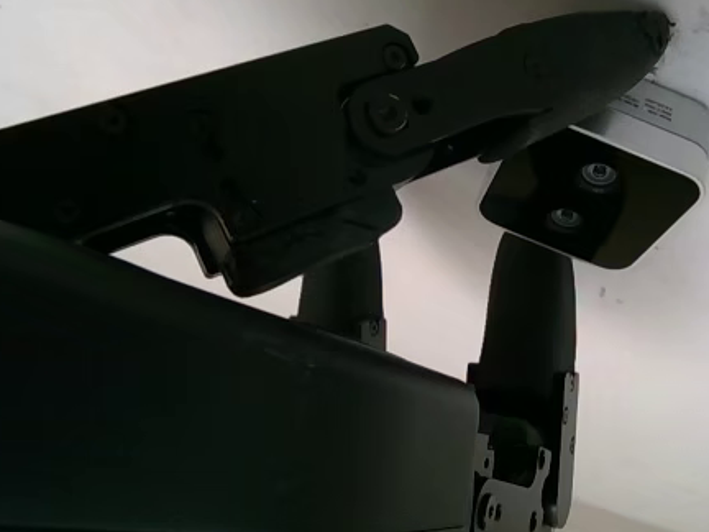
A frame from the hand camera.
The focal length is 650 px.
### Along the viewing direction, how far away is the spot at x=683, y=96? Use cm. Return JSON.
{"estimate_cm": 13.0}

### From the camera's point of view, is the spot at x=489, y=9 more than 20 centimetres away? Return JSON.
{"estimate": false}

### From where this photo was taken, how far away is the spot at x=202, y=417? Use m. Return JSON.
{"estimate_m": 0.063}

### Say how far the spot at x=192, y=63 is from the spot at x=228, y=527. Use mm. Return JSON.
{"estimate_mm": 162}

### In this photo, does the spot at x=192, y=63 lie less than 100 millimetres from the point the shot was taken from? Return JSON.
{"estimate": false}

